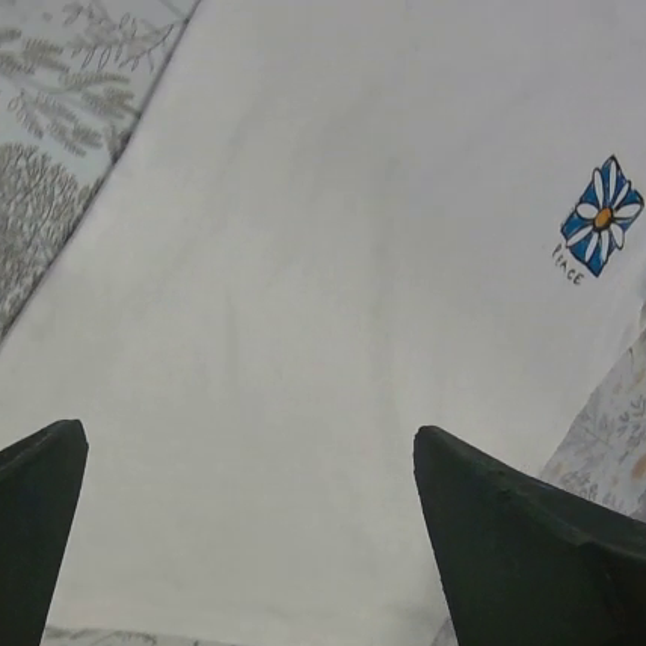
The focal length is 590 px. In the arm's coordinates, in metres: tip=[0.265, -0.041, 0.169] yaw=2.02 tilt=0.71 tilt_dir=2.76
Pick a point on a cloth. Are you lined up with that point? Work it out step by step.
Cloth: pixel (376, 257)
Where the gripper would land if lowered straight down: (69, 291)
Error right in the image ≈ 0.179 m
Error up in the image ≈ -0.005 m, ignoring height (the point only appears above the landing spot because of the viewpoint)
Image right, in the arm's axes = (cos(yaw), sin(yaw)) = (cos(2.02), sin(2.02)) = (-0.434, 0.901)
Image up, in the arm's axes = (-sin(yaw), cos(yaw)) = (-0.901, -0.434)
Move = error right × image right + error up × image up = 0.179 × (-0.434, 0.901) + (-0.005) × (-0.901, -0.434) = (-0.073, 0.163) m
Target = tip + move = (0.265, -0.041) + (-0.073, 0.163) = (0.192, 0.122) m
Length of the move = √((-0.073)² + 0.163²) = 0.179 m
Lined up (within 0.02 m)? 0.179 ≥ 0.02, so no
